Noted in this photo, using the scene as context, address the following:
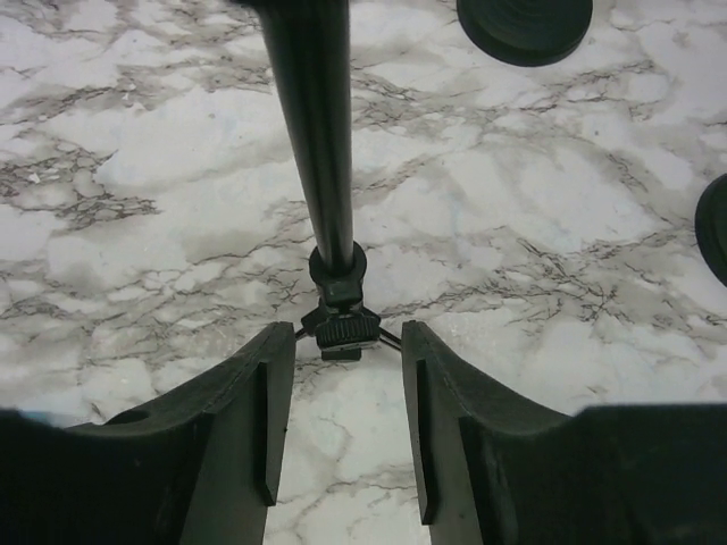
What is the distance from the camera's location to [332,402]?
0.289 meters

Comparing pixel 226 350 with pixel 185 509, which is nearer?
pixel 185 509

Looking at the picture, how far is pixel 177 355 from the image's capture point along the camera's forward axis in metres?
0.289

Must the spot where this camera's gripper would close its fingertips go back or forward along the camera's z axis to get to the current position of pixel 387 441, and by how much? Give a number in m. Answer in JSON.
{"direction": "forward", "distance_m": 0.137}

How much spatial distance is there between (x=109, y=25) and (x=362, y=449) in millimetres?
366

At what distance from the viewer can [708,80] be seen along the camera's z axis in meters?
0.363

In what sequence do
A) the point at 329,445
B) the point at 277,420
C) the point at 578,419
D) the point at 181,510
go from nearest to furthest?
the point at 578,419
the point at 181,510
the point at 277,420
the point at 329,445

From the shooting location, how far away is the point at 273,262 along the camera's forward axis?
1.007ft

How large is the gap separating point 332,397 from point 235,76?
24.8 cm

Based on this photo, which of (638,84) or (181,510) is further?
(638,84)

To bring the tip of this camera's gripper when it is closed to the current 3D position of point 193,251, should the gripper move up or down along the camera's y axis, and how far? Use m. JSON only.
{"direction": "up", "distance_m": 0.036}

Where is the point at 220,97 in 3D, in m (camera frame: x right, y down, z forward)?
(-0.109, -0.134, 0.333)

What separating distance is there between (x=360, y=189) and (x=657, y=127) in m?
0.243

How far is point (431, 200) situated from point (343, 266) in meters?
0.197

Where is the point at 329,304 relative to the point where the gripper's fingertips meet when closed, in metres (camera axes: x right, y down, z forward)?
(-0.007, -0.009, 0.007)

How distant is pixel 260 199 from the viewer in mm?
317

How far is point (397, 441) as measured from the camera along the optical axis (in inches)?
11.26

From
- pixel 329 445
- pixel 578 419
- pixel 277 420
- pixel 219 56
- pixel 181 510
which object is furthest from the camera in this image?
pixel 219 56

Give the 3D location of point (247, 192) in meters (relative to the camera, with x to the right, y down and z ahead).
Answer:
(-0.085, -0.059, 0.317)

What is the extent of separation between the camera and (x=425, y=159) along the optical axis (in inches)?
13.05

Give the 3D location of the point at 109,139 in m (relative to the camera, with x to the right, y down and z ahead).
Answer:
(-0.186, -0.098, 0.320)

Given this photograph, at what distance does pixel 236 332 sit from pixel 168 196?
0.109 meters

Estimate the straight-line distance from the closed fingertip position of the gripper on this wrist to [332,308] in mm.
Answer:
14

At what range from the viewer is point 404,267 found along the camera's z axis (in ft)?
1.023

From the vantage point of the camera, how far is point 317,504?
27.5cm

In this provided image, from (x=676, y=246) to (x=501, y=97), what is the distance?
173mm

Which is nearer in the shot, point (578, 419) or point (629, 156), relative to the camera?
point (578, 419)
